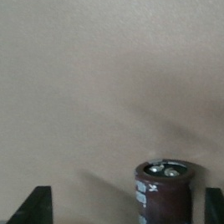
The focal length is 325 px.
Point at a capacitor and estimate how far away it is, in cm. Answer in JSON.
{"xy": [165, 218], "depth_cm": 14.7}
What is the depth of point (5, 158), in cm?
19.0
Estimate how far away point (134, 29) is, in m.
0.165
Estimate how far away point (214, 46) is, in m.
0.158
